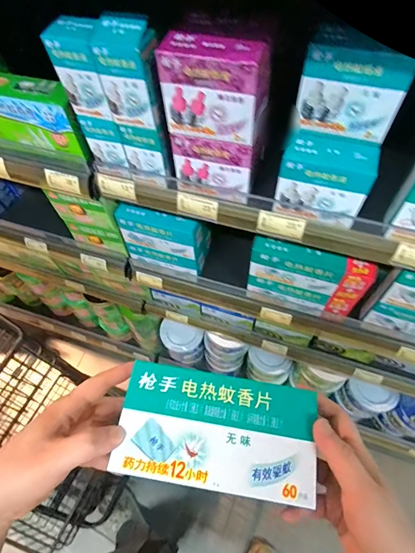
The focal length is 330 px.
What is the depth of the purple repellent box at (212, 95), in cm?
39.5
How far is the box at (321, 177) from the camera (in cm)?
44.6
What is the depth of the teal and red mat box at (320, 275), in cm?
61.2
